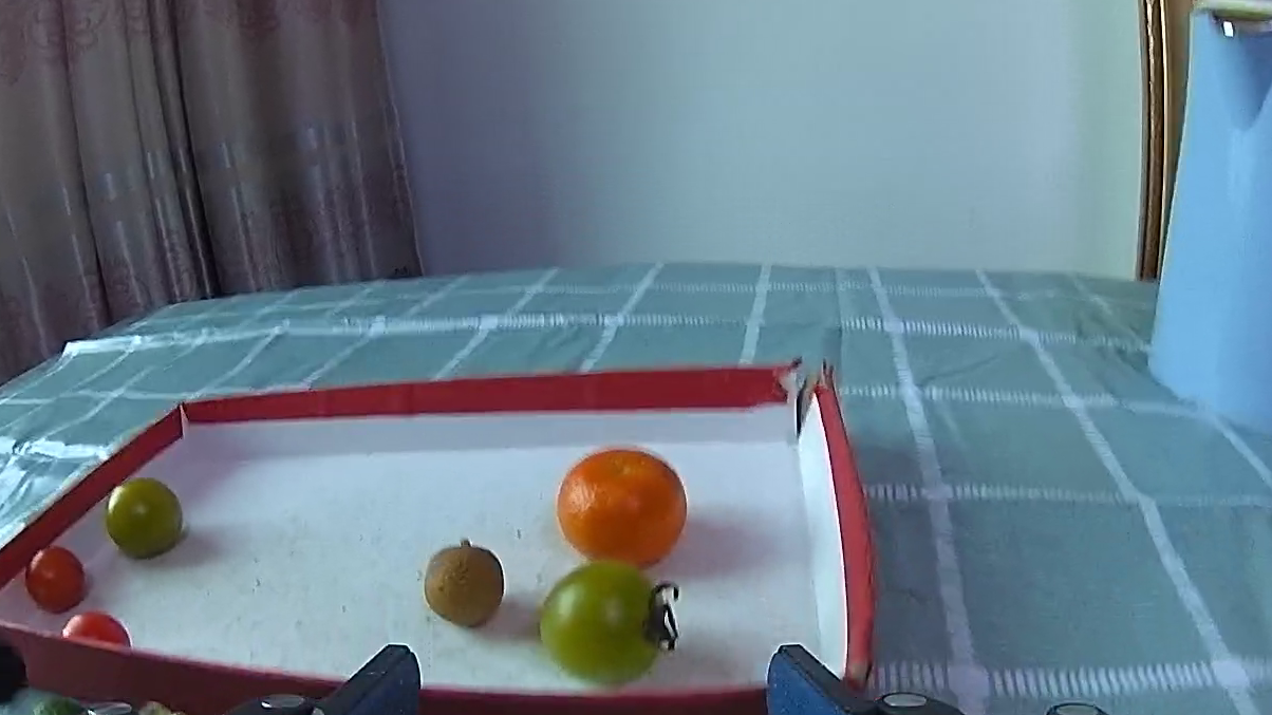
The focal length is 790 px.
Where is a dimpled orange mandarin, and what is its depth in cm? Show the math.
Pixel: (622, 505)
Edges: (558, 494), (687, 516)
Size in the image = √((687 - 558)² + (516 - 494)²) = 131 px
Physical size ≈ 4.4 cm
Distance from the camera = focal length × physical size / size in the image = 790 × 4.4 / 131 = 26.5 cm
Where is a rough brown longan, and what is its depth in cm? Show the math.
Pixel: (464, 582)
Edges: (425, 567), (502, 601)
Size in the image = √((502 - 425)² + (601 - 567)²) = 84 px
Physical size ≈ 2.6 cm
Distance from the camera = focal length × physical size / size in the image = 790 × 2.6 / 84 = 24.5 cm
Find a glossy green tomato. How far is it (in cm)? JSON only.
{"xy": [601, 621], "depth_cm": 20.8}
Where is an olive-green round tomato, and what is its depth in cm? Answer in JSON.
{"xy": [145, 515], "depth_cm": 29.1}
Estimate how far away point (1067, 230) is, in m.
0.871
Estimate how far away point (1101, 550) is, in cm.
24.4
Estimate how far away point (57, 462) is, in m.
0.415
